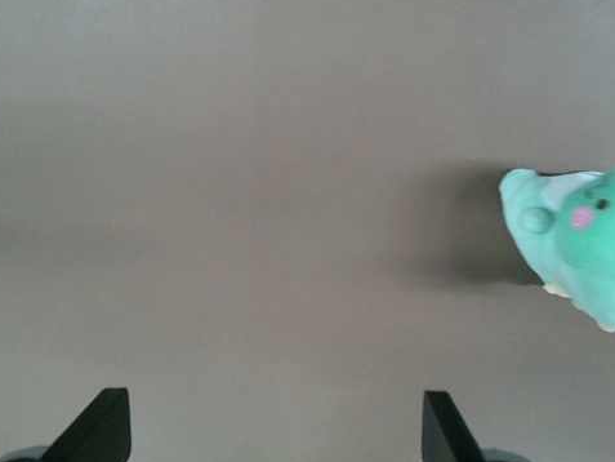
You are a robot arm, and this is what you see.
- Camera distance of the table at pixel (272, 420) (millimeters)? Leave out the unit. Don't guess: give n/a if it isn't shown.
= 608
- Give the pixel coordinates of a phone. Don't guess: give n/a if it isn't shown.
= n/a
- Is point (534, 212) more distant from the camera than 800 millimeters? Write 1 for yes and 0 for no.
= 0
